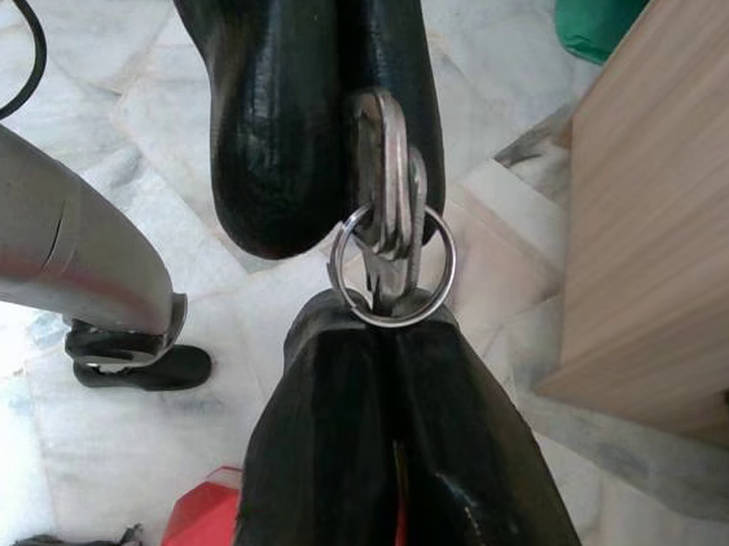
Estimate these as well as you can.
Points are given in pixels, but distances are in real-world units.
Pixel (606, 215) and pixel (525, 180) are 28.0 centimeters apart.
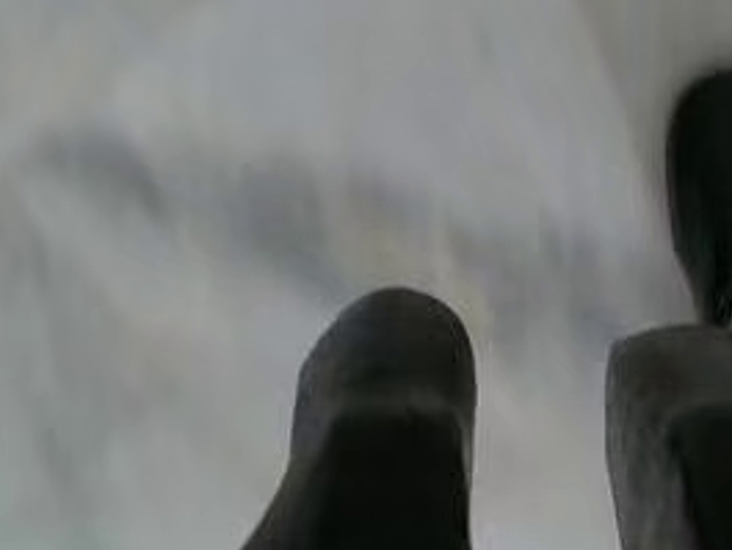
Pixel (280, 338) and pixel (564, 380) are 16.4 centimeters apart.
